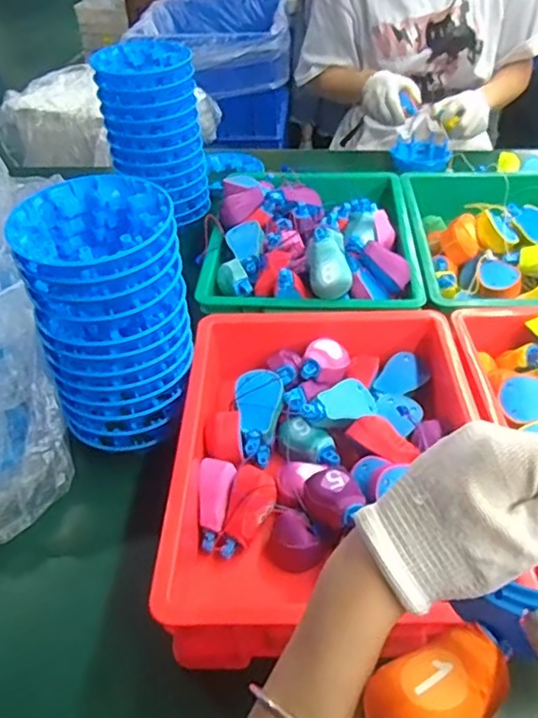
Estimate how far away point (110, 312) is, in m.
0.511
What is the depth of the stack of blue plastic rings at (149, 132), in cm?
89.2
